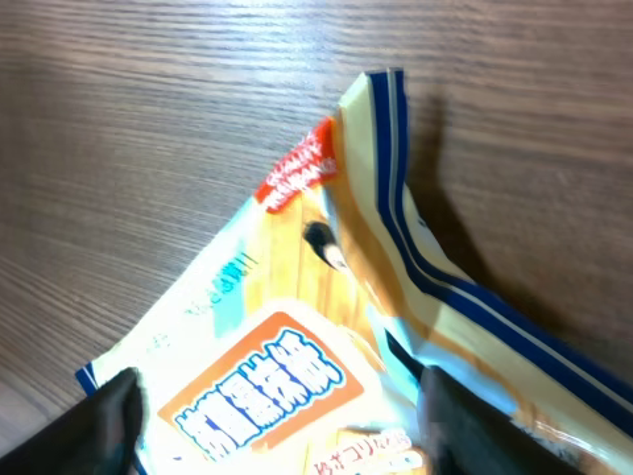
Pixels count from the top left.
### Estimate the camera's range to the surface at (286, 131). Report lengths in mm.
161

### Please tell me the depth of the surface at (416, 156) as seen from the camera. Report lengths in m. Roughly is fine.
0.15

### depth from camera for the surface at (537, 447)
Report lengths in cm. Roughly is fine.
6

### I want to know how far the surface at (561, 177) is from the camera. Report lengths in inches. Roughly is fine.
5

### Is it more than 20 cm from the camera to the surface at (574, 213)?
no

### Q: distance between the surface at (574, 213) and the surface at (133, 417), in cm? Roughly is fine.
13

